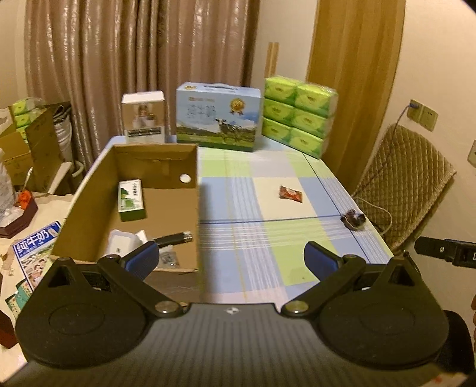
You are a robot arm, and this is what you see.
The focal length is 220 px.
- the blue milk carton box seen at <218, 117> width (real): 0.279m
- nearer item, the padded chair vs the red snack packet: The red snack packet
- the blue milk carton box seen at <218, 117> camera depth: 0.700m
- distance from camera to the checked table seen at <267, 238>: 0.469m
